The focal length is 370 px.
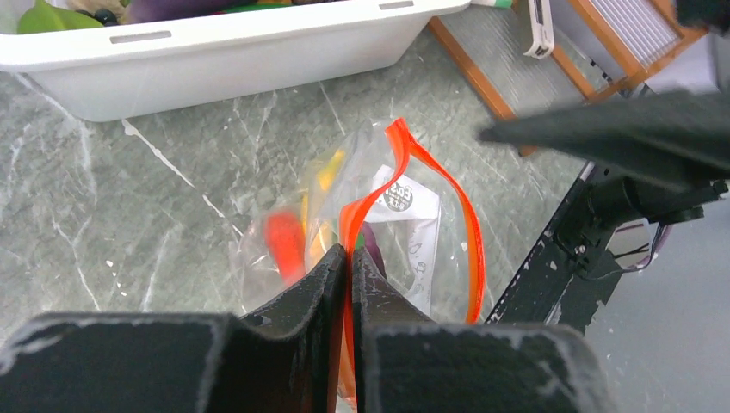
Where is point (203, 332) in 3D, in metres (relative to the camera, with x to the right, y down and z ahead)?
(-0.015, 0.011, 0.034)

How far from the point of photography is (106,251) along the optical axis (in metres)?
0.335

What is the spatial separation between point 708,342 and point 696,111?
2.064 ft

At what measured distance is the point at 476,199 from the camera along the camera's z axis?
0.473 meters

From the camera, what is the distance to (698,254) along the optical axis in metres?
0.563

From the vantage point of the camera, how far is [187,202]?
1.207 feet

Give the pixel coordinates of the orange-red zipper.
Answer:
[469,232]

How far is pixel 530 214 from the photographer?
1.611 ft

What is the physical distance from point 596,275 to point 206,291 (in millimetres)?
477

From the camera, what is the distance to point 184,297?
34.4 centimetres

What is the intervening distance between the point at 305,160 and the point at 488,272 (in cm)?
25.4

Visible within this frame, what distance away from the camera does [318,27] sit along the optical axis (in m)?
0.301

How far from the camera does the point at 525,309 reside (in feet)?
1.464

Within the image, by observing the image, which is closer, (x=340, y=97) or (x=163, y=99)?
(x=163, y=99)

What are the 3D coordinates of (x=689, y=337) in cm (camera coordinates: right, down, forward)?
(45.0, 17.8, 50.8)

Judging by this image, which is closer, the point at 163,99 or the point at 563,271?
the point at 163,99

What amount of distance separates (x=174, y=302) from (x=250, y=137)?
0.185 m

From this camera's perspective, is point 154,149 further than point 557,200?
No
